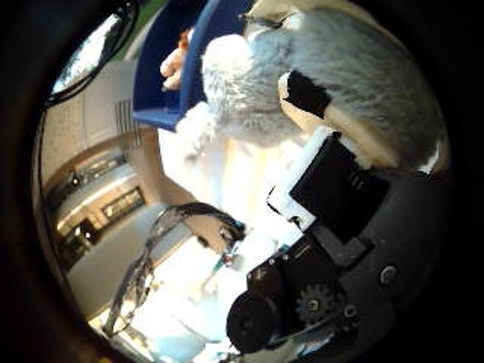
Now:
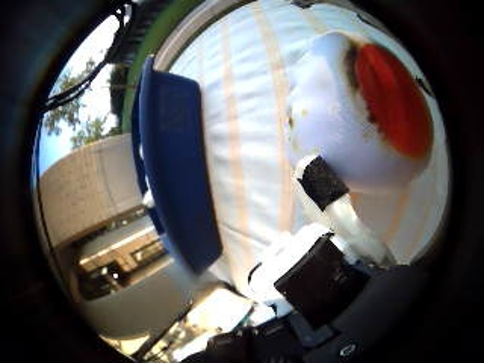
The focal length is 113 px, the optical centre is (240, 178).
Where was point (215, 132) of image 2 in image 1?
out of view
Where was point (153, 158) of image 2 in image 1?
moved
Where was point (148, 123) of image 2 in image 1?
moved
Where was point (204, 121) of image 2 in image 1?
out of view
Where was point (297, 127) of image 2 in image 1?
moved
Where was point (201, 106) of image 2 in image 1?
out of view
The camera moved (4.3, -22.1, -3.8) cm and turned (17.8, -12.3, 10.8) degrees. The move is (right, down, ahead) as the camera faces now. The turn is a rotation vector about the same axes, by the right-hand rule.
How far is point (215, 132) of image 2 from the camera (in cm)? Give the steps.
Same point in image 1: out of view, so can't triangulate
Depth by eye ≈ 15.6 cm
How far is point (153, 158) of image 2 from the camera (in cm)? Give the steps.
Same point in image 1: it moved, so can't triangulate
Depth by eye ≈ 10.3 cm
